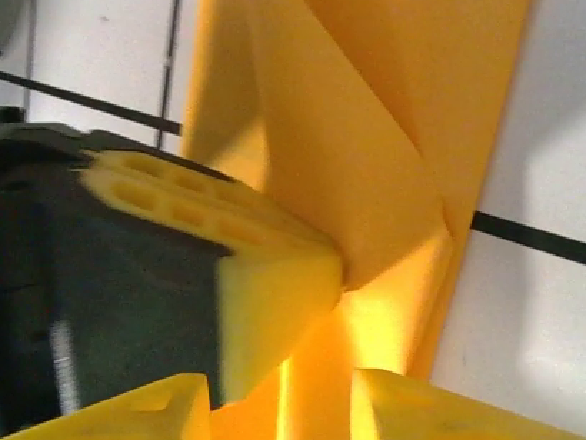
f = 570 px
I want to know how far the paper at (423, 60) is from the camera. 12.1 centimetres.
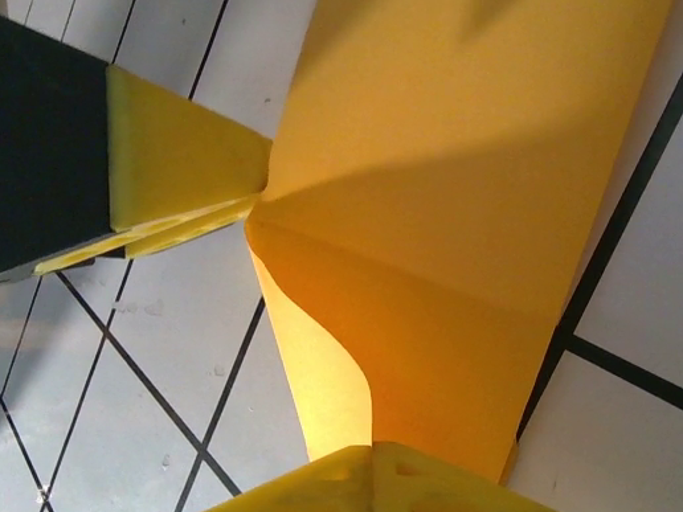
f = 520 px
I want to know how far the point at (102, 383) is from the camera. 25.7 centimetres.
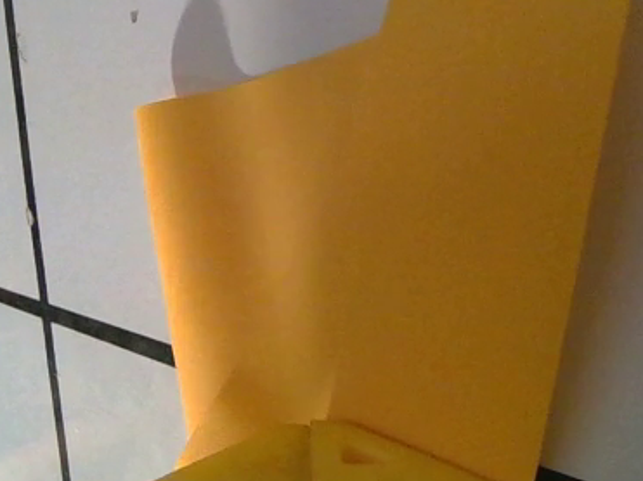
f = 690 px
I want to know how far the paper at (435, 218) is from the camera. 7.2 centimetres.
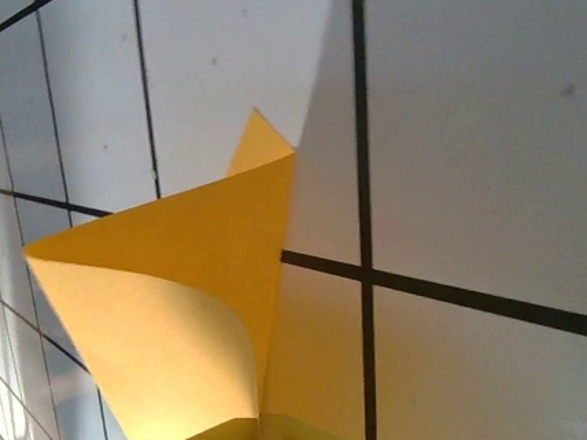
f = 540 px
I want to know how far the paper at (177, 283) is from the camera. 12.4 centimetres.
